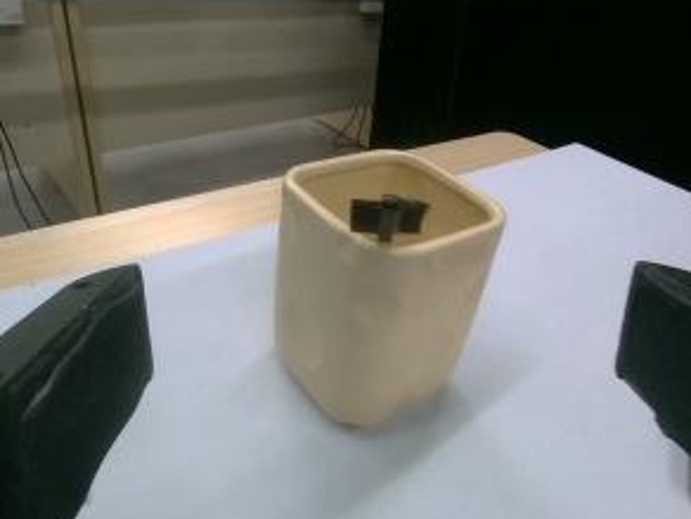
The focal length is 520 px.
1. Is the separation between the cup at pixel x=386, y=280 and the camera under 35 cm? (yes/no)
Yes.
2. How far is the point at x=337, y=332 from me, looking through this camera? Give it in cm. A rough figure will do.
22
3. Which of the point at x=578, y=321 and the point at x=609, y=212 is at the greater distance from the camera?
point at x=609, y=212
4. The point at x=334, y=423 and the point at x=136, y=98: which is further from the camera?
point at x=136, y=98
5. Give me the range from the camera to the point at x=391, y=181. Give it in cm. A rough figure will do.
27
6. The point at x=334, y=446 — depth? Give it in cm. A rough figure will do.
24
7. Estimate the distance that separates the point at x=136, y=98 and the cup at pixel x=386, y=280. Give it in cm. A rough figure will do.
136
